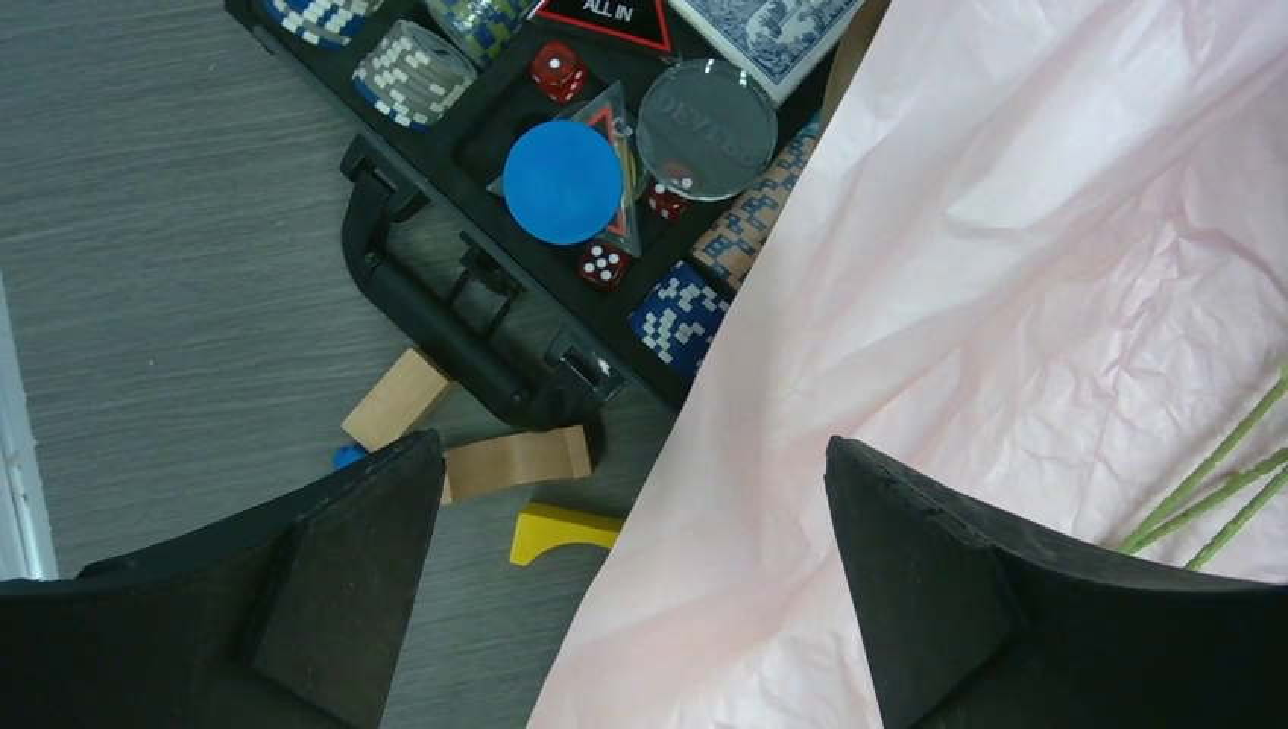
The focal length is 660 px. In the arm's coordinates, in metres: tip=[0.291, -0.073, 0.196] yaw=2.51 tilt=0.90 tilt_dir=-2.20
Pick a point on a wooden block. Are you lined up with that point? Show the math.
Wooden block: pixel (404, 395)
Where the gripper would land, going straight down: (635, 414)
Gap right in the image ≈ -0.108 m
Gap up in the image ≈ 0.009 m
Image right, in the arm's axes = (cos(yaw), sin(yaw)) = (cos(2.51), sin(2.51)) = (-0.807, 0.590)
Image up, in the arm's axes = (-sin(yaw), cos(yaw)) = (-0.590, -0.807)
Move = gap right × image right + gap up × image up = -0.108 × (-0.807, 0.590) + 0.009 × (-0.590, -0.807) = (0.082, -0.071) m
Target = tip + move = (0.291, -0.073) + (0.082, -0.071) = (0.373, -0.144) m
Distance to move = √(0.082² + (-0.071)²) = 0.108 m
Lined up (within 0.02 m)? 0.108 ≥ 0.02, so no
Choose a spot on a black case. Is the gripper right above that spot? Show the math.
Black case: pixel (409, 167)
Where the gripper would land, going straight down: (635, 414)
Gap right in the image ≈ -0.095 m
Gap up in the image ≈ 0.106 m
Image right, in the arm's axes = (cos(yaw), sin(yaw)) = (cos(2.51), sin(2.51)) = (-0.807, 0.590)
Image up, in the arm's axes = (-sin(yaw), cos(yaw)) = (-0.590, -0.807)
Move = gap right × image right + gap up × image up = -0.095 × (-0.807, 0.590) + 0.106 × (-0.590, -0.807) = (0.014, -0.142) m
Target = tip + move = (0.291, -0.073) + (0.014, -0.142) = (0.305, -0.215) m
Distance to move = √(0.014² + (-0.142)²) = 0.143 m
Lined up (within 0.02 m)? 0.143 ≥ 0.02, so no
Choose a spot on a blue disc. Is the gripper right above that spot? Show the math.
Blue disc: pixel (561, 178)
Where the gripper would land, going straight down: (635, 414)
Gap right in the image ≈ -0.030 m
Gap up in the image ≈ 0.099 m
Image right, in the arm's axes = (cos(yaw), sin(yaw)) = (cos(2.51), sin(2.51)) = (-0.807, 0.590)
Image up, in the arm's axes = (-sin(yaw), cos(yaw)) = (-0.590, -0.807)
Move = gap right × image right + gap up × image up = -0.030 × (-0.807, 0.590) + 0.099 × (-0.590, -0.807) = (-0.034, -0.098) m
Target = tip + move = (0.291, -0.073) + (-0.034, -0.098) = (0.257, -0.171) m
Distance to move = √((-0.034)² + (-0.098)²) = 0.104 m
Lined up (within 0.02 m)? 0.104 ≥ 0.02, so no
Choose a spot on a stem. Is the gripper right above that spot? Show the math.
Stem: pixel (1267, 492)
Where the gripper would land, going straight down: (635, 414)
Gap right in the image ≈ 0.308 m
Gap up in the image ≈ -0.037 m
Image right, in the arm's axes = (cos(yaw), sin(yaw)) = (cos(2.51), sin(2.51)) = (-0.807, 0.590)
Image up, in the arm's axes = (-sin(yaw), cos(yaw)) = (-0.590, -0.807)
Move = gap right × image right + gap up × image up = 0.308 × (-0.807, 0.590) + (-0.037) × (-0.590, -0.807) = (-0.227, 0.212) m
Target = tip + move = (0.291, -0.073) + (-0.227, 0.212) = (0.064, 0.139) m
Distance to move = √((-0.227)² + 0.212²) = 0.311 m
Lined up (within 0.02 m)? 0.311 ≥ 0.02, so no
